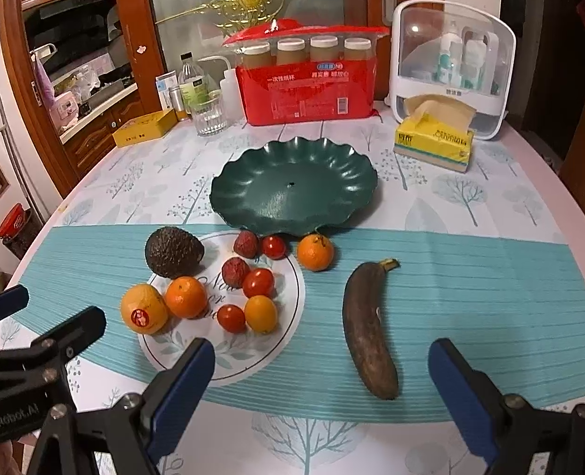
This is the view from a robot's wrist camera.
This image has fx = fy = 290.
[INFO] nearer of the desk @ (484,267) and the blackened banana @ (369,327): the blackened banana
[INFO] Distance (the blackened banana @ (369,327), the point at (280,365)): 0.09 m
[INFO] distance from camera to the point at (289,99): 0.56 m
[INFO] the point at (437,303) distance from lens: 0.27 m
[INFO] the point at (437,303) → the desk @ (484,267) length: 0.09 m
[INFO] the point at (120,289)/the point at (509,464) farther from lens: the point at (120,289)
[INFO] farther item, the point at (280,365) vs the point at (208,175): the point at (208,175)
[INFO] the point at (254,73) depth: 0.51 m
